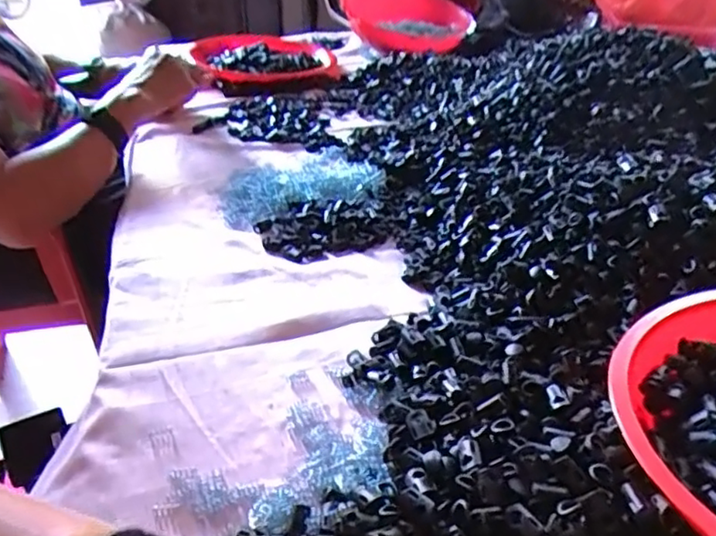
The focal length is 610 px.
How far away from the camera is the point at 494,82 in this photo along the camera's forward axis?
2.729 feet

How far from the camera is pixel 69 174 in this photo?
0.721 meters

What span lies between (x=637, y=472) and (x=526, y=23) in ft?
3.433

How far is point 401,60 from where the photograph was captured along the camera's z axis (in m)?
1.021

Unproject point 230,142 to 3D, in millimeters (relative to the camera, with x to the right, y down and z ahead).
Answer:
(-175, -172, 833)

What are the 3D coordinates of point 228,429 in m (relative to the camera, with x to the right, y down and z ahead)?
(-0.092, 0.115, 0.435)

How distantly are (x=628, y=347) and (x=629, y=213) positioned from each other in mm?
171

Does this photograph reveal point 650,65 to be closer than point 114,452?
No

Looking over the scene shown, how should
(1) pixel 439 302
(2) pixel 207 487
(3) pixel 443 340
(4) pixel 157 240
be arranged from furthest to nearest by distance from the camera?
(4) pixel 157 240 → (1) pixel 439 302 → (3) pixel 443 340 → (2) pixel 207 487

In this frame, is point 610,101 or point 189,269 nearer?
point 189,269

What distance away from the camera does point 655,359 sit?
0.401m

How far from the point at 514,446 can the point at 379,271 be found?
0.258 m

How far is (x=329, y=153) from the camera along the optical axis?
82.0 cm

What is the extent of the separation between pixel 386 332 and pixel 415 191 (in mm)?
246

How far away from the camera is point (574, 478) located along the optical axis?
0.340 meters

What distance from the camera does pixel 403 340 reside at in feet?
1.576

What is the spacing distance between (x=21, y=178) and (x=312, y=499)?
0.539m

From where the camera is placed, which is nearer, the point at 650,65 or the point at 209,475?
the point at 209,475

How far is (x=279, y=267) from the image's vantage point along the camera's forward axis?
597 millimetres

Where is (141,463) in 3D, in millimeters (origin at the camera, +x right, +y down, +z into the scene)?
(-143, 129, 405)

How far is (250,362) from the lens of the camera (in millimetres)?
489

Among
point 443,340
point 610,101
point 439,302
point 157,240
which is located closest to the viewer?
point 443,340

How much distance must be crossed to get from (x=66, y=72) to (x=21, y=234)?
1.194 feet
